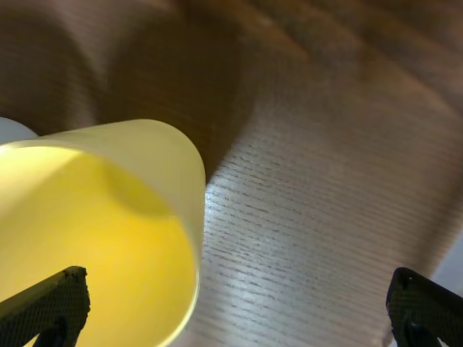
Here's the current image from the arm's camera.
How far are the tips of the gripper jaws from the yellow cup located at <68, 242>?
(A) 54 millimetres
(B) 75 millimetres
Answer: (B) 75 millimetres
